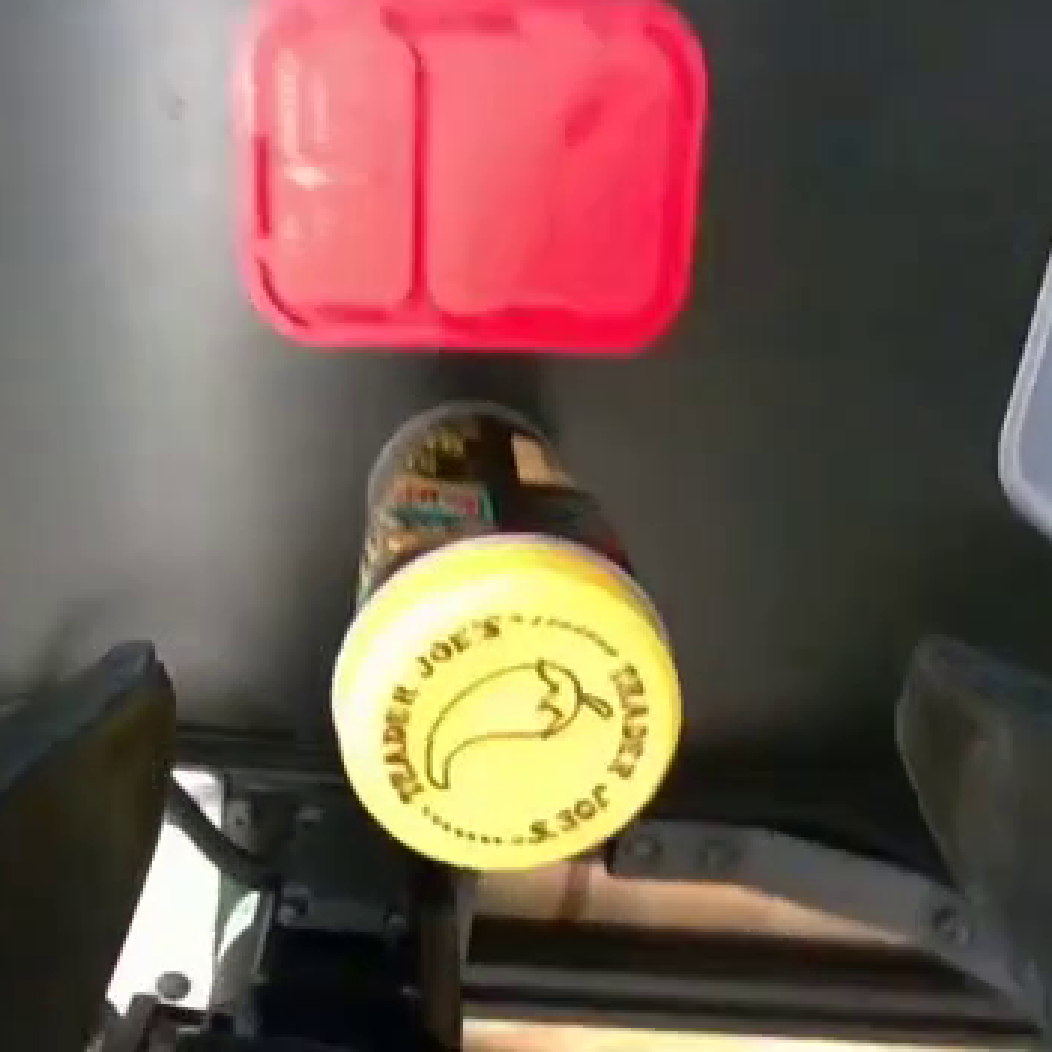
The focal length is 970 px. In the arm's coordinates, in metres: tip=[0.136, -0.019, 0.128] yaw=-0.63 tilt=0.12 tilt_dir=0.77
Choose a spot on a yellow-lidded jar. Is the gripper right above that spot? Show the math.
Yellow-lidded jar: pixel (503, 673)
Where the gripper would land: (519, 634)
Offset right in the picture ≈ -0.002 m
Offset up in the picture ≈ -0.006 m
Picture right, in the arm's axes = (cos(yaw), sin(yaw)) = (cos(-0.63), sin(-0.63)) = (0.808, -0.589)
Picture up, in the arm's axes = (-sin(yaw), cos(yaw)) = (0.589, 0.808)
Move = offset right × picture right + offset up × picture up = -0.002 × (0.808, -0.589) + (-0.006) × (0.589, 0.808) = (-0.005, -0.004) m
New position = tip + move = (0.136, -0.019) + (-0.005, -0.004) = (0.131, -0.023) m
Length of the move = √((-0.005)² + (-0.004)²) = 0.006 m
Lined up (within 0.02 m)? 0.006 < 0.02, so yes
